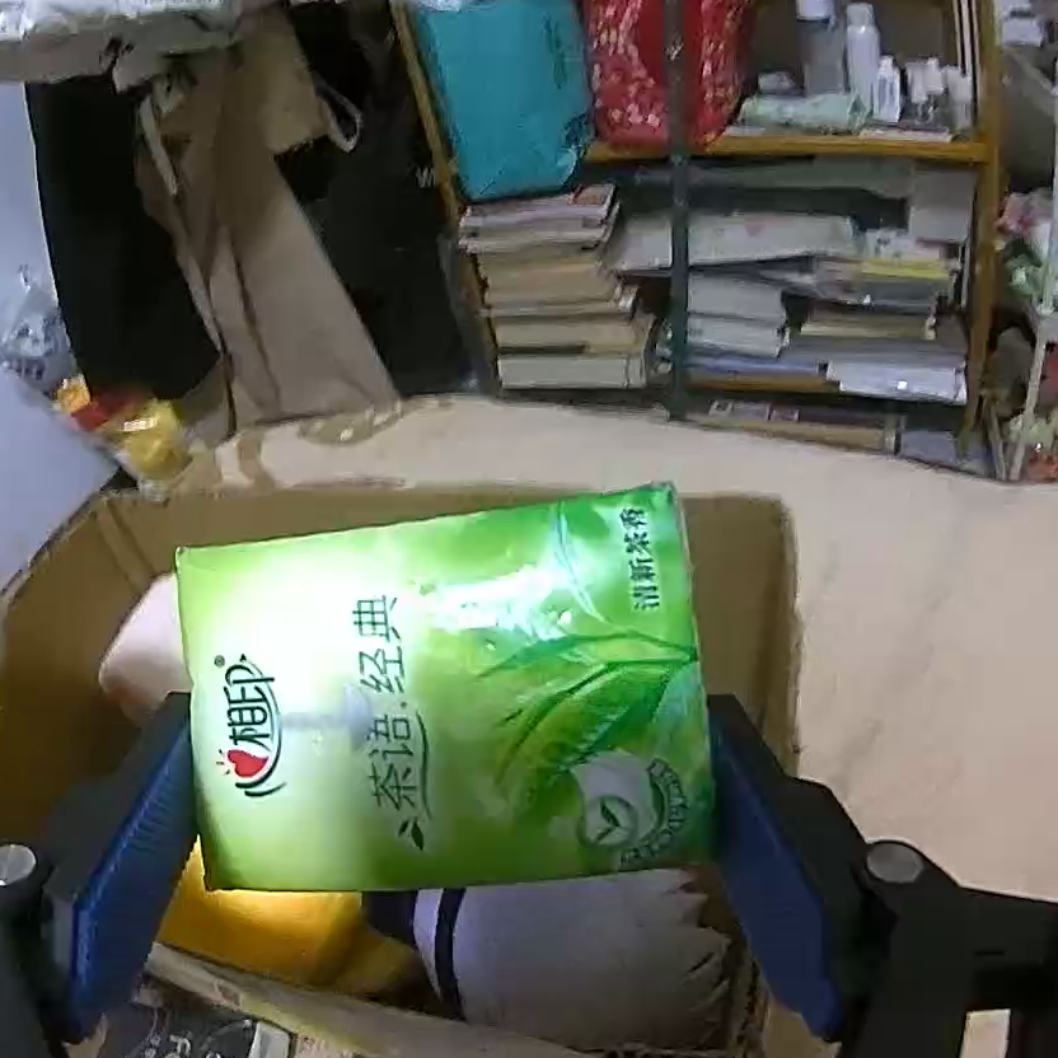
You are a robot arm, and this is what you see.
Which horizontal direction does the box at <62, 733> take toward the green tissue pack in this image, right or left?
Right
The box at <62, 733> is the target. Does the green tissue pack need to go farther from the camera or closer to it to reach it? Answer with one word.
Farther
Is the green tissue pack over 0.1 m across? True or false?
False
